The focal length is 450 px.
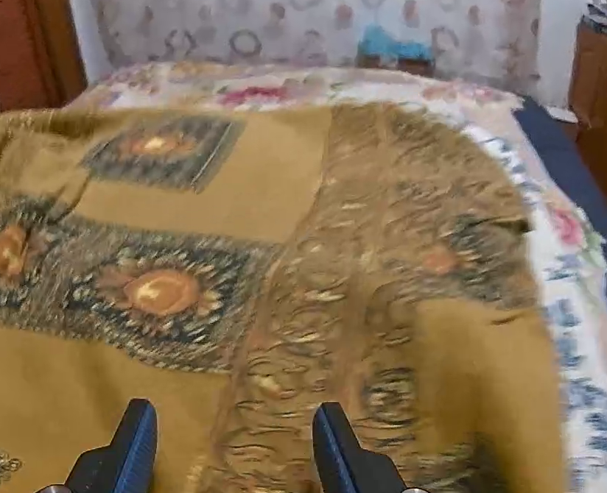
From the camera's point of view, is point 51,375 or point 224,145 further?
point 224,145

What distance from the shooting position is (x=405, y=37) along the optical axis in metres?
1.913

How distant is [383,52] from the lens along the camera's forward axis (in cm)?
183.5

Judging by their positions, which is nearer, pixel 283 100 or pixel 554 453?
pixel 554 453

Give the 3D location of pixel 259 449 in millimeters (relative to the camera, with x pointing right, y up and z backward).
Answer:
(-13, -65, -135)

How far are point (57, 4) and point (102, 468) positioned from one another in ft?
7.743

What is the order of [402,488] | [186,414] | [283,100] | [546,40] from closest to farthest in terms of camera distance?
[402,488], [186,414], [283,100], [546,40]

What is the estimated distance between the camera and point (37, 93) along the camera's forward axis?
1.208 meters

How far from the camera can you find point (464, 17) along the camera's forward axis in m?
1.787

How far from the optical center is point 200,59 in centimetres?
211.2

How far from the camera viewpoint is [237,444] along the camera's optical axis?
0.136 meters

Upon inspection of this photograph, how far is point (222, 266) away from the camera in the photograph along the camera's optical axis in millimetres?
214

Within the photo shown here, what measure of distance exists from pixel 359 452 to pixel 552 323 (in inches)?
5.88

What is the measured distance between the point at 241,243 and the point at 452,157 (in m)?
0.152

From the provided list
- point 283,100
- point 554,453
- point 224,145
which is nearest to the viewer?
point 554,453

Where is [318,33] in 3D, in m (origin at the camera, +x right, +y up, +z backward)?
(0.099, 1.001, -1.975)

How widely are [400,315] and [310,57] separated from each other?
82.63 inches

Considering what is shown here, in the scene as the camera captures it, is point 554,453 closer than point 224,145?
Yes

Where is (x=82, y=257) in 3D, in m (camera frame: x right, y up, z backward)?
(-0.113, -0.004, -0.215)

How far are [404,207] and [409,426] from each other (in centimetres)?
13.4

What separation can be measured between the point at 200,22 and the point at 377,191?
2099 millimetres

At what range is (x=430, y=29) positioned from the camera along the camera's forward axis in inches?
73.31

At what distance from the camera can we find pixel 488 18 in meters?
1.757
